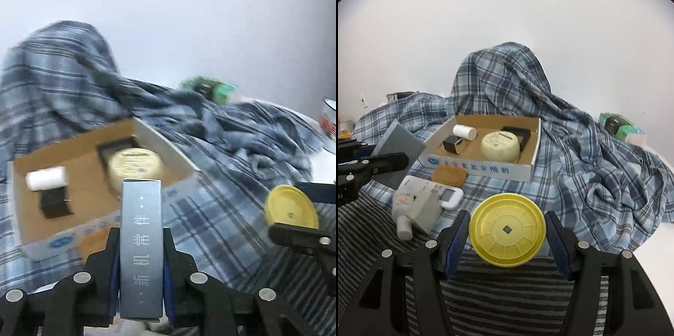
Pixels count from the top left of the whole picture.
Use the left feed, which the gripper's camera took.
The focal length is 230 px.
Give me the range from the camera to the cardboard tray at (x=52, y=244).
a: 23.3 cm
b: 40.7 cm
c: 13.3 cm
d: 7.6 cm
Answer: a
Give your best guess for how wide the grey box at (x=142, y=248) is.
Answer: 1.9 cm
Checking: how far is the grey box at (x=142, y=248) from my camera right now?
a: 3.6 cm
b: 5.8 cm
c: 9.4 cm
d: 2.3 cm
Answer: c
